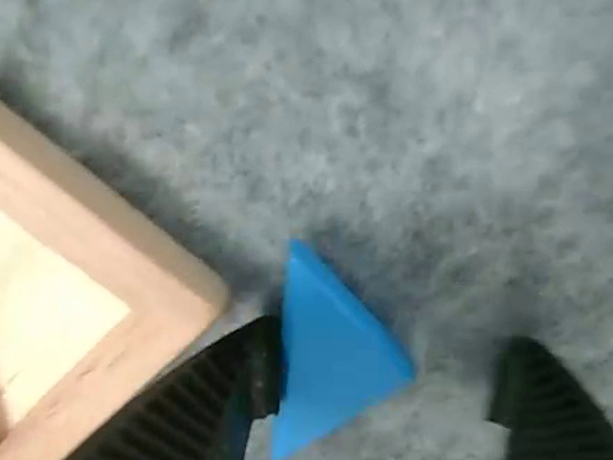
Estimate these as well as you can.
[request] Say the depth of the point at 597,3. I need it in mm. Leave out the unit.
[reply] 87
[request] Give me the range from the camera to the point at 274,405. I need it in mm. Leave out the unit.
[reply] 114
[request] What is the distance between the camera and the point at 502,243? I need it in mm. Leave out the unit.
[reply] 105
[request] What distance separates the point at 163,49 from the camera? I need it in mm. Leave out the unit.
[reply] 94
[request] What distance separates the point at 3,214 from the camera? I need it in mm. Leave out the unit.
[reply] 107
